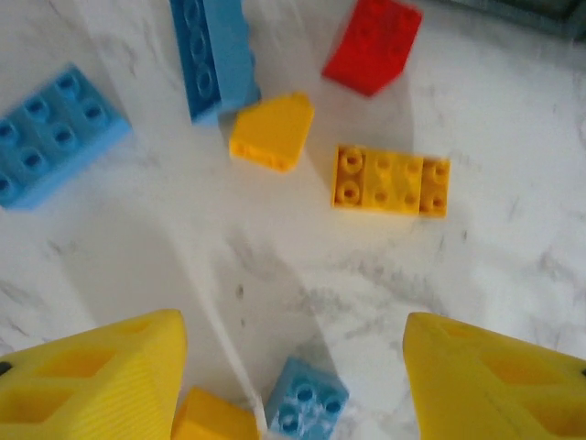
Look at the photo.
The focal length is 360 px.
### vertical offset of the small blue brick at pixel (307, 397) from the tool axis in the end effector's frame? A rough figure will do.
down by 9 cm

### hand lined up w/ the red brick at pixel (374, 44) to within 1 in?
no

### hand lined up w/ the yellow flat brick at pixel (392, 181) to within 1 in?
no

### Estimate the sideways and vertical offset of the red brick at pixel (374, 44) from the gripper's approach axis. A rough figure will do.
right by 3 cm / up by 6 cm

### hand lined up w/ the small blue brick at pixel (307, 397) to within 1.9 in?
no

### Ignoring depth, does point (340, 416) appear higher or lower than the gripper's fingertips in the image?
lower

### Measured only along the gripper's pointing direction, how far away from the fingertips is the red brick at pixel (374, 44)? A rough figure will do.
~11 cm

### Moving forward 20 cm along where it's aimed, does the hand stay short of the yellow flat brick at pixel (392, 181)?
no

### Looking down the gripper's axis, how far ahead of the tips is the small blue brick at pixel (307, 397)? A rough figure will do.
~4 cm

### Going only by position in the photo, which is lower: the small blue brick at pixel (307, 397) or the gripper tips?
the small blue brick at pixel (307, 397)

